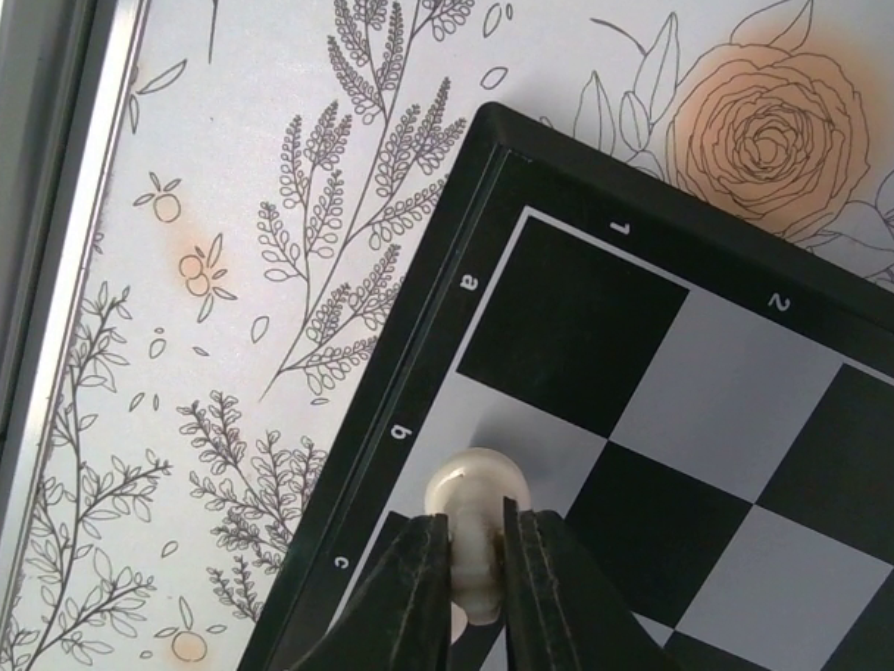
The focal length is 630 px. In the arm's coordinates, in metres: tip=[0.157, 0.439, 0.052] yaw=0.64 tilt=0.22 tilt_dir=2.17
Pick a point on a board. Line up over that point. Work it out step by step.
Board: pixel (810, 465)
Going straight down, the gripper lands at: (490, 547)
Offset right in the image ~ 0.061 m
Offset up in the image ~ 0.001 m
Image right, in the arm's axes = (cos(yaw), sin(yaw)) = (cos(0.64), sin(0.64)) = (0.802, 0.597)
Image up, in the arm's axes = (-sin(yaw), cos(yaw)) = (-0.597, 0.802)
Move = offset right * image right + offset up * image up = 0.061 * (0.802, 0.597) + 0.001 * (-0.597, 0.802) = (0.048, 0.037) m
New position = tip + move = (0.157, 0.439) + (0.048, 0.037) = (0.205, 0.476) m
Length of the move = sqrt(0.048**2 + 0.037**2) = 0.061 m
Lined up to begin with (within 0.02 m)? 0.061 >= 0.02, so no
